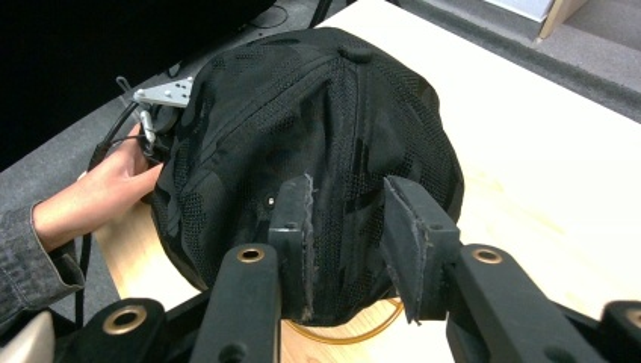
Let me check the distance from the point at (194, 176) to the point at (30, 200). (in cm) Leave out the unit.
162

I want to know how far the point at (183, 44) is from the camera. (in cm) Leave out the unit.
149

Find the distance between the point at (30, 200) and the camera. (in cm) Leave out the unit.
131

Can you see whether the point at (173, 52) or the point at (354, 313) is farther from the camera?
point at (173, 52)

